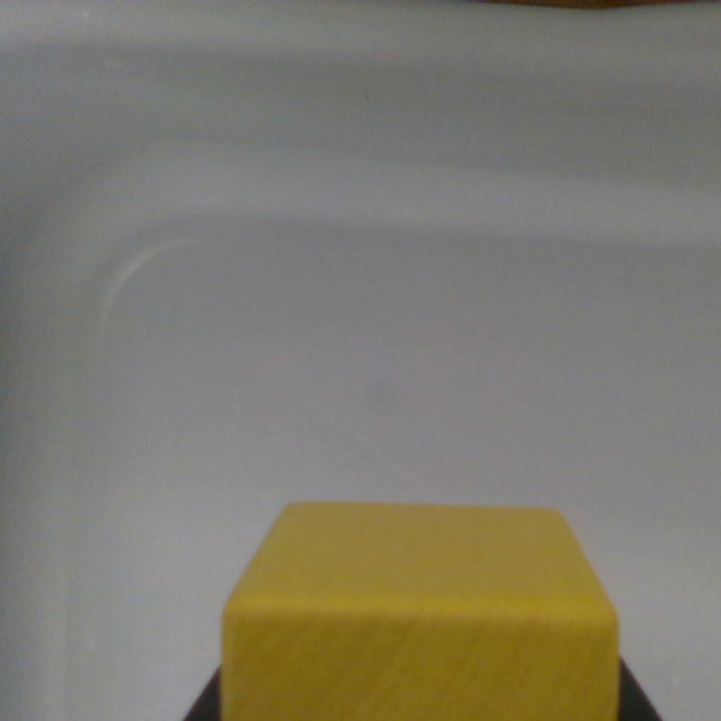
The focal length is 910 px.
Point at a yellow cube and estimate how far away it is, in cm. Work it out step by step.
Position in the image: (373, 612)
Endpoints: (224, 612), (615, 612)
Span in pixels = 615 - 224 = 391 px
Actual span ≈ 4.2 cm
Depth = focal length × actual span / span in pixels = 910 × 4.2 / 391 = 9.8 cm
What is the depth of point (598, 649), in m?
0.098
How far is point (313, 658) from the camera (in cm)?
9.6
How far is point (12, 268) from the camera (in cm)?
34.8
